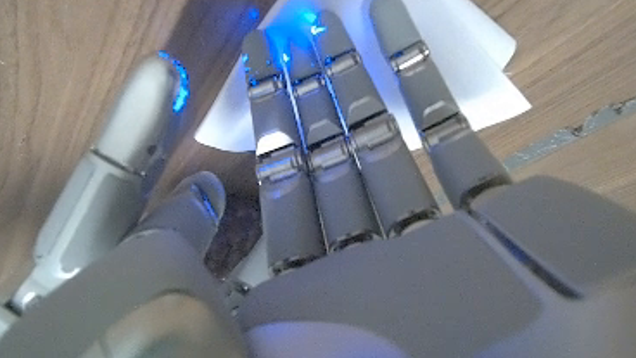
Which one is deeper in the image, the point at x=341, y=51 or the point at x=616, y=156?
The point at x=616, y=156
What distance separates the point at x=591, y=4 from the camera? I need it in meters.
~0.132 meters
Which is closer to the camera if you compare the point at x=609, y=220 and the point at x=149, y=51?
The point at x=609, y=220
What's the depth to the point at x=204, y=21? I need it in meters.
~0.141 meters
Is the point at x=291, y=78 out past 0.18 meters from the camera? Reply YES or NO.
NO
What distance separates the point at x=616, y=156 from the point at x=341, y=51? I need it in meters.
~0.172 meters
